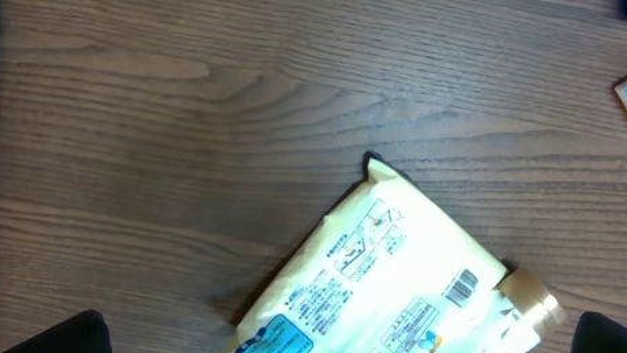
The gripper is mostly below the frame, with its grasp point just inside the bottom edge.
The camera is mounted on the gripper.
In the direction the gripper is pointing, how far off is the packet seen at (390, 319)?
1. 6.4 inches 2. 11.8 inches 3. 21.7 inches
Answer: 1
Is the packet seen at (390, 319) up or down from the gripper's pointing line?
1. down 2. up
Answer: 1
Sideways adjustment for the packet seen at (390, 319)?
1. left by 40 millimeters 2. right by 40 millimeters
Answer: 2
